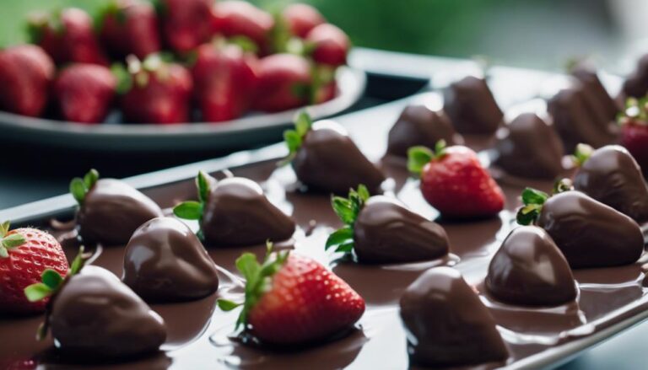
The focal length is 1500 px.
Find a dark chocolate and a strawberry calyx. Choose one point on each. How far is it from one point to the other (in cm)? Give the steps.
Dark chocolate: at (103, 319), depth ≈ 47.3 cm
Strawberry calyx: at (53, 287), depth ≈ 48.1 cm
Difference across the image ≈ 2.0 cm
Depth difference = 48.1 − 47.3 = 0.8 cm
Total distance = √(difference across the image² + depth difference²) = √(2.0² + 0.8²) = 2.2 cm
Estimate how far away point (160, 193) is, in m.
0.636
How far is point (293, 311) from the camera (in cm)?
48.2
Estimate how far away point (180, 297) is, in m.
0.523
